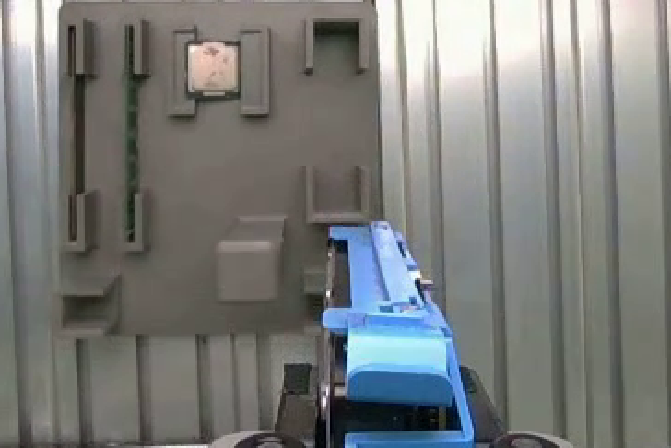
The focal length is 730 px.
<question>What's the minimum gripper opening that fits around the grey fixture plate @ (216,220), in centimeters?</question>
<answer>20.3 cm</answer>
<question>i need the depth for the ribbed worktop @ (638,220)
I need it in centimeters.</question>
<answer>49.8 cm</answer>
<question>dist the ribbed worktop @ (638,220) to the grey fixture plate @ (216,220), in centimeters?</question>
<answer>28.6 cm</answer>
